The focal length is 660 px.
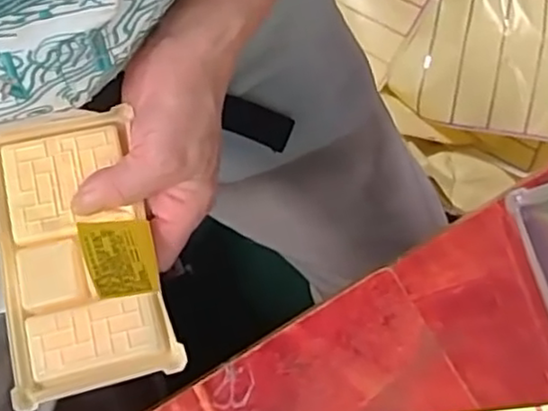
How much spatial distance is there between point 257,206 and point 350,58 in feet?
0.463

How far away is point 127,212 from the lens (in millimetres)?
335

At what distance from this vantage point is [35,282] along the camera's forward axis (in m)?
0.319

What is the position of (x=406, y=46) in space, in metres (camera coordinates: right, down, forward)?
(0.158, -0.199, 0.830)

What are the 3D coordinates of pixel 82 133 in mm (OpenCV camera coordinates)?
(-103, -39, 341)

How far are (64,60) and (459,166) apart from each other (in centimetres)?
63.9

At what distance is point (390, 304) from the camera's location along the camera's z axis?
34.7cm

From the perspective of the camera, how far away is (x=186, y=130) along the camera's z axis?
1.008 ft

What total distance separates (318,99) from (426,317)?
186 millimetres

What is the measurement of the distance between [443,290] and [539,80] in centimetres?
52.5

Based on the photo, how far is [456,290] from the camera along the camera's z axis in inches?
13.90

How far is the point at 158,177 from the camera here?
0.310 meters

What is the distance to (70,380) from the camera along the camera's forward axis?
31.2 cm

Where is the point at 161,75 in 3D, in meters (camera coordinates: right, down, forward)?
(-0.055, -0.063, 0.313)

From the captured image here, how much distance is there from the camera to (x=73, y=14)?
0.847 feet

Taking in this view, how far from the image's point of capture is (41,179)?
1.091ft
